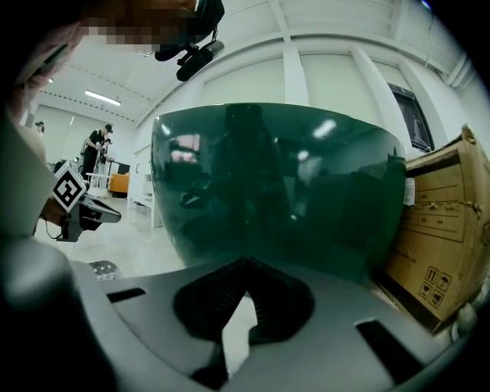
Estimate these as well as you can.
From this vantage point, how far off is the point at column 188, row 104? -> 67.2 inches
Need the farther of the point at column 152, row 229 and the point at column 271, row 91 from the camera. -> The point at column 271, row 91
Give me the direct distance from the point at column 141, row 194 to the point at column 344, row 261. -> 59.8 inches
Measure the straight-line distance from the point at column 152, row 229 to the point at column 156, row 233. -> 3.1 inches
